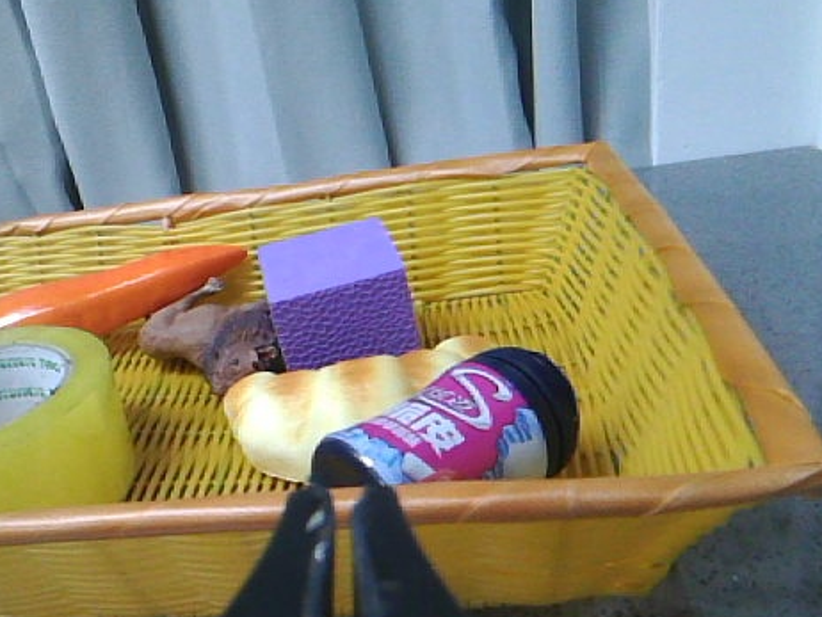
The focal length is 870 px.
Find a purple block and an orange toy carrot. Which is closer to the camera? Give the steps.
Purple block: at (338, 296), depth ≈ 35.9 cm
Orange toy carrot: at (98, 303), depth ≈ 44.6 cm
Depths: 35.9 < 44.6
Closer: purple block
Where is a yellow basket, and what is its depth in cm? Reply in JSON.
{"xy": [541, 249], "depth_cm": 44.5}
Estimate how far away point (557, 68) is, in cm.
61.3
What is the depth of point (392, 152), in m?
0.68
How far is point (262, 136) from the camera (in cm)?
65.0
